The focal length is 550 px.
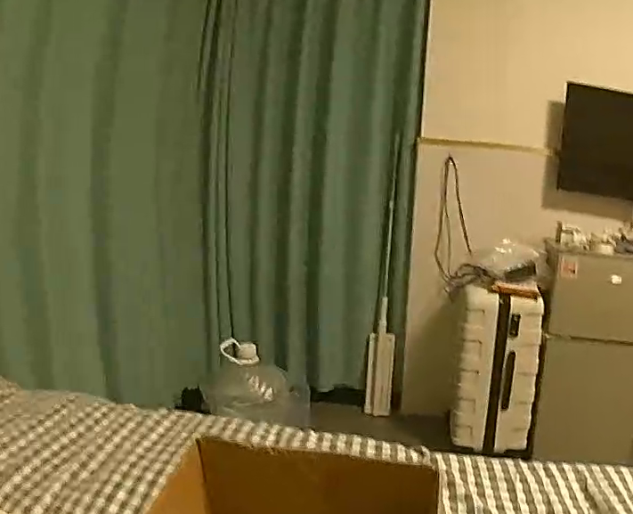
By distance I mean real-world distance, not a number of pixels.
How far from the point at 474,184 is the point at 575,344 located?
74.3 centimetres

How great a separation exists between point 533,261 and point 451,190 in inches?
19.83

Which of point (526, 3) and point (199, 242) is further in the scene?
point (199, 242)

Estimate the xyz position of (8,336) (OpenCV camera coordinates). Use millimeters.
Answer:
(-832, 159, 1296)

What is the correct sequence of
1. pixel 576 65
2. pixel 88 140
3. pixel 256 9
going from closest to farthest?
pixel 88 140 < pixel 576 65 < pixel 256 9

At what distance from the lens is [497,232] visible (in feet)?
6.740

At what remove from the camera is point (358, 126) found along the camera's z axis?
221.1cm

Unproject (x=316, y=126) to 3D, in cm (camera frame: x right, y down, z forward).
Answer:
(-1.5, -54.0, 225.0)

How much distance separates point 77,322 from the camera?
5.118 ft

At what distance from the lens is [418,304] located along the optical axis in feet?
7.171

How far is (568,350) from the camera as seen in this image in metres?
1.660

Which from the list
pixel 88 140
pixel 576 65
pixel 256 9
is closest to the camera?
pixel 88 140

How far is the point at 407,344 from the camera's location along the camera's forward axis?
7.289ft

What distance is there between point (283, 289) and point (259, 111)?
767mm

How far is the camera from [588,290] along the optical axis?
1.631 meters

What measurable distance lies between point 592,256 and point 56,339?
5.466ft

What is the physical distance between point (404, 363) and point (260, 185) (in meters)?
0.961

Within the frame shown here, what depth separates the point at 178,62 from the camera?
205.3 centimetres

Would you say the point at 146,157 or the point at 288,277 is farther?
the point at 288,277

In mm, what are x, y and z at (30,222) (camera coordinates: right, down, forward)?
(-788, -131, 1370)

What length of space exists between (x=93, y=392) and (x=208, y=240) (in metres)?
0.910

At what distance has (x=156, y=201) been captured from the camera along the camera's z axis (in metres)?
1.995

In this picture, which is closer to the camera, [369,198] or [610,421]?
[610,421]
